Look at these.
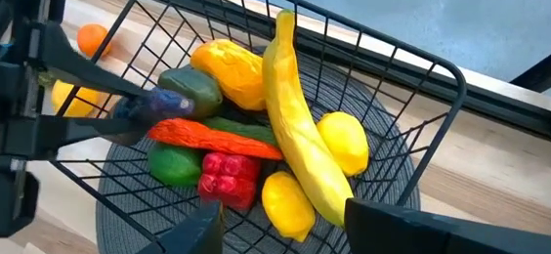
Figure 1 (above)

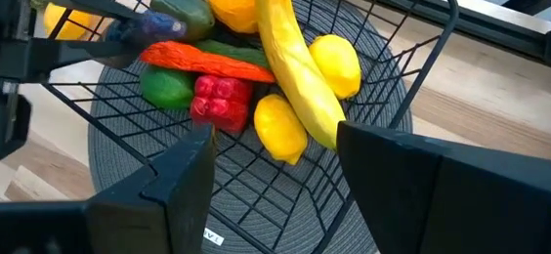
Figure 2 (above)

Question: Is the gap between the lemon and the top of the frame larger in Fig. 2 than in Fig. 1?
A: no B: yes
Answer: A

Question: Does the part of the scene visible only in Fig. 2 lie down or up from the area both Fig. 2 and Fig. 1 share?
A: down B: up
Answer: A

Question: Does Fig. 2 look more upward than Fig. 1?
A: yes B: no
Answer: B

